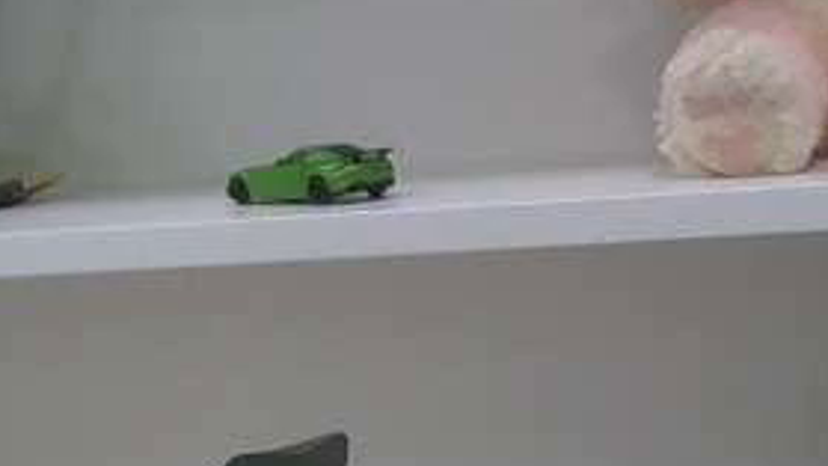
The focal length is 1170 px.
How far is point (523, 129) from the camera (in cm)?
69.2
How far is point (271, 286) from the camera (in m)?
0.71
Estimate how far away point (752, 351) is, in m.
0.69
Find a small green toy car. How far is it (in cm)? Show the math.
Position in the image: (330, 170)
Edge pixels: (228, 183), (394, 167)
Apparent span = sqrt((394 - 228)^2 + (183 - 167)^2) = 167 px
Actual span ≈ 7.7 cm
Depth = focal length * actual span / apparent span = 1170 * 7.7 / 167 = 53.9 cm
